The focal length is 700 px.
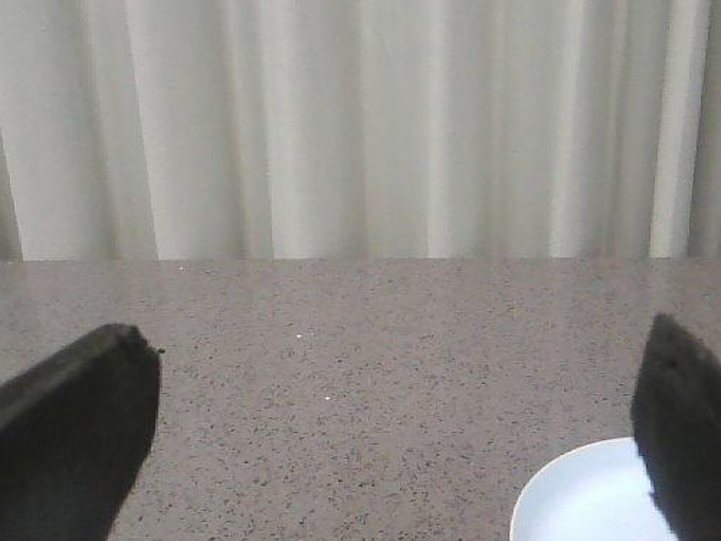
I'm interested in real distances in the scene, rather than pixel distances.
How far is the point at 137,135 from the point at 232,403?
379 millimetres

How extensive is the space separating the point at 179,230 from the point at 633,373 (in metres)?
0.504

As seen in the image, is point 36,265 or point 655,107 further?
point 36,265

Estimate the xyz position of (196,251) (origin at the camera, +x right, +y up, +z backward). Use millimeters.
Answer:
(-186, 23, -814)

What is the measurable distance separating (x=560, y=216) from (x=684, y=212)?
130mm

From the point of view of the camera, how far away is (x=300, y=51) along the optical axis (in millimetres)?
704

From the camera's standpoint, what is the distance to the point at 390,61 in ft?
2.348

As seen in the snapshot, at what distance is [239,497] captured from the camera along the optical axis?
435 millimetres

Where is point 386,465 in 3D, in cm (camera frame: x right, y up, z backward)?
(1.7, -12.1, -45.2)

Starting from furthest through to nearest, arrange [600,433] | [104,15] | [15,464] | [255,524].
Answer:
[104,15]
[600,433]
[255,524]
[15,464]

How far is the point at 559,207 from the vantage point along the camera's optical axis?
744 millimetres

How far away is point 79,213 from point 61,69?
16.0 centimetres

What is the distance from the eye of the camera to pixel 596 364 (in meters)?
0.548

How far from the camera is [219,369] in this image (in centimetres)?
57.6

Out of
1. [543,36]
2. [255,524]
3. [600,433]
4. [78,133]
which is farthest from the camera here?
[78,133]

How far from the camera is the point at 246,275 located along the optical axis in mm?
757

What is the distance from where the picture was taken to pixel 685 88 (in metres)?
0.679

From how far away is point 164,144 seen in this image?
2.494 feet

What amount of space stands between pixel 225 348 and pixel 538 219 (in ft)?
1.200

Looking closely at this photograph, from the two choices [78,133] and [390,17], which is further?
[78,133]

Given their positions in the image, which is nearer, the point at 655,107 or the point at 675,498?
the point at 675,498

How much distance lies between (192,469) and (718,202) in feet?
1.958

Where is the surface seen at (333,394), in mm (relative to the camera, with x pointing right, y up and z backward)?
(-20, -91, -530)
